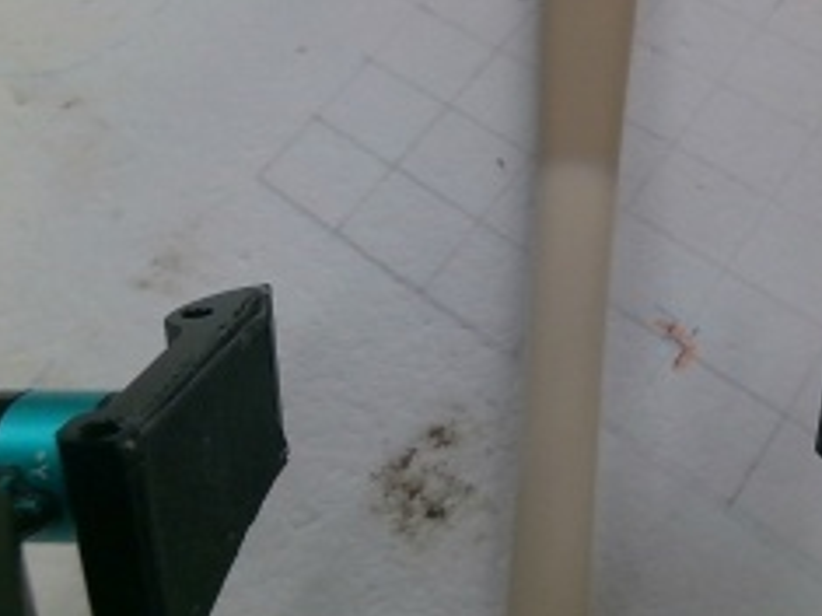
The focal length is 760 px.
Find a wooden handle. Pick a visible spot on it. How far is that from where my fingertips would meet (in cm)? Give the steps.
Where the fingertips would meet: pixel (540, 347), depth ≈ 11.4 cm
Wooden handle: pixel (564, 383), depth ≈ 14.7 cm
Forward = object depth - fingertip depth = 14.7 - 11.4 = 3.3 cm
Right of the fingertips ≈ 0.7 cm
Down from the fingertips ≈ 0.9 cm
Straight-line distance = √(forward² + right² + down²) = √(3.3² + 0.7² + 0.9²) = 3.5 cm
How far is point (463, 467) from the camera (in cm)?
14.2
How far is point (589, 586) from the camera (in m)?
0.132
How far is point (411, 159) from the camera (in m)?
0.169
